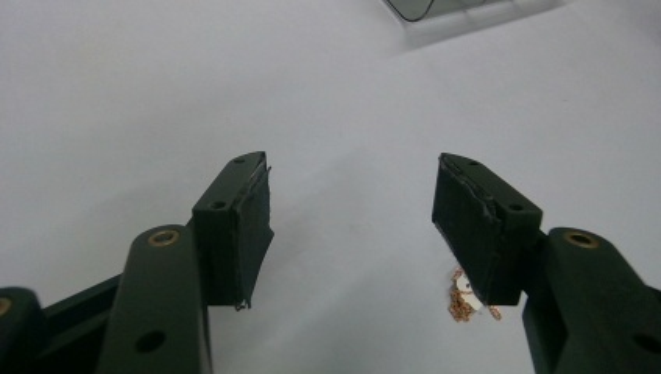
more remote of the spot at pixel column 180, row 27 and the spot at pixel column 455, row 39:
The spot at pixel column 455, row 39.
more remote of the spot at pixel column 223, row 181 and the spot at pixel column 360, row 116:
The spot at pixel column 360, row 116.
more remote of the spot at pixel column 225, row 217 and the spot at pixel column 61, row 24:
The spot at pixel column 61, row 24.
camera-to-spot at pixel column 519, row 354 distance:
14 cm.
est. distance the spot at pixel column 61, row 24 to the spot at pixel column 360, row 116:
14 cm.
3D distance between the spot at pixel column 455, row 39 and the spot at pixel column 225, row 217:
22 cm.
